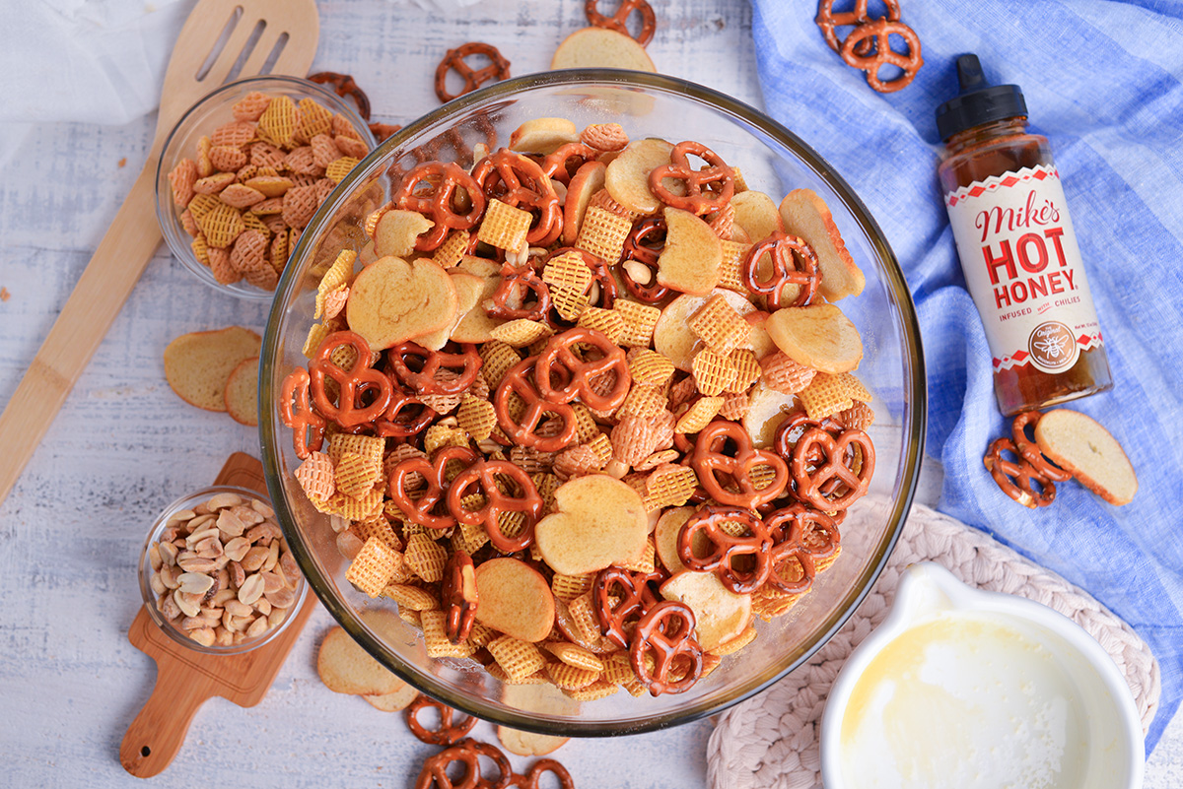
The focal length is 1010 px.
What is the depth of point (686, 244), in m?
0.393
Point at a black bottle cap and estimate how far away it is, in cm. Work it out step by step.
Location: (977, 100)
Opposite edges: (937, 114), (1017, 85)
Size in pixels = √((1017 − 937)² + (114 − 85)²) = 85 px
Actual size ≈ 4.1 cm
Depth = focal length × actual size / size in pixels = 1010 × 4.1 / 85 = 48.7 cm
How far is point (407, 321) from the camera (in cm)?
38.6
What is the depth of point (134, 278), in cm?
51.2
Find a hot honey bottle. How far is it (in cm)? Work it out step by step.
Location: (1018, 249)
Opposite edges: (965, 54), (1061, 402)
Size in pixels = √((1061 − 965)² + (402 − 54)²) = 361 px
Actual size ≈ 17.3 cm
Depth = focal length × actual size / size in pixels = 1010 × 17.3 / 361 = 48.4 cm
